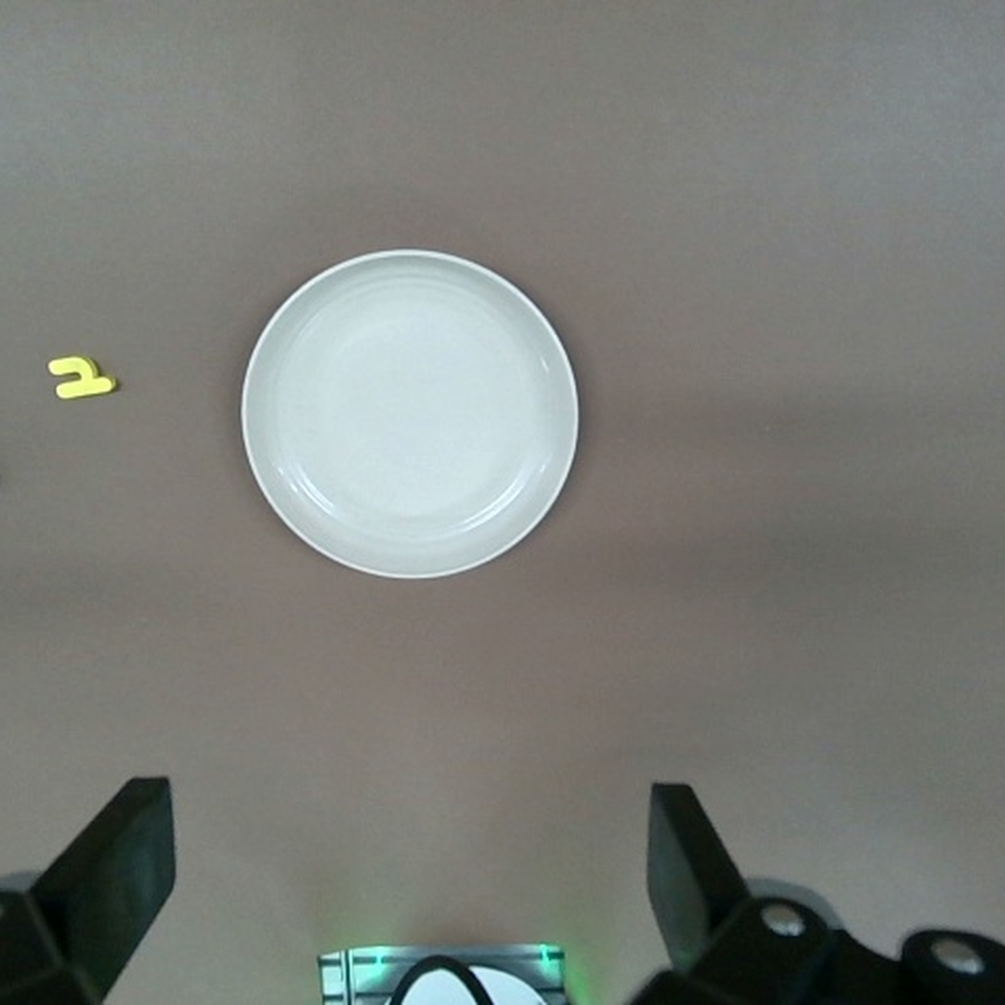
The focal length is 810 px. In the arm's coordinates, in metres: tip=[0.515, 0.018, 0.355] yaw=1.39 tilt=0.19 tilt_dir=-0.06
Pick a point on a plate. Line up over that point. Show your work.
Plate: at (413, 398)
Where the gripper would land: (434, 430)
Gap right in the picture ≈ -0.013 m
Gap up in the picture ≈ 0.020 m
Picture right, in the arm's axes = (cos(yaw), sin(yaw)) = (cos(1.39), sin(1.39)) = (0.180, 0.984)
Picture up, in the arm's axes = (-sin(yaw), cos(yaw)) = (-0.984, 0.180)
Move = gap right × picture right + gap up × picture up = -0.013 × (0.180, 0.984) + 0.020 × (-0.984, 0.180) = (-0.022, -0.009) m
Goal = tip + move = (0.515, 0.018) + (-0.022, -0.009) = (0.493, 0.009) m
Distance to move = √((-0.022)² + (-0.009)²) = 0.024 m
Already lined up (within 0.02 m)? 0.024 ≥ 0.02, so no
